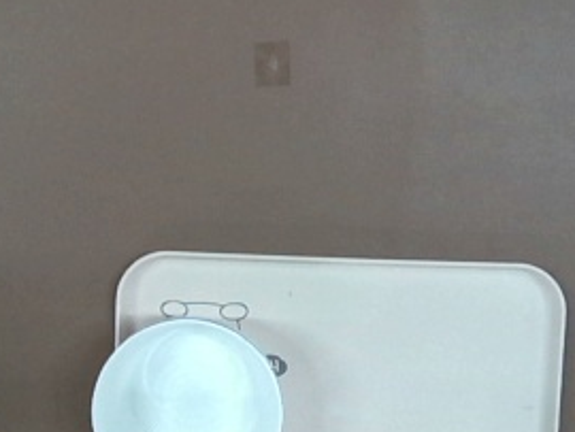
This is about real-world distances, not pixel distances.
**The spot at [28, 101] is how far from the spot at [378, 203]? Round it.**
25 cm.

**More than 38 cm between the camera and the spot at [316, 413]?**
Yes.

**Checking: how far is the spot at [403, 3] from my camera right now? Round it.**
56 cm.

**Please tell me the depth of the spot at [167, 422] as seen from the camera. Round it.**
55 cm.

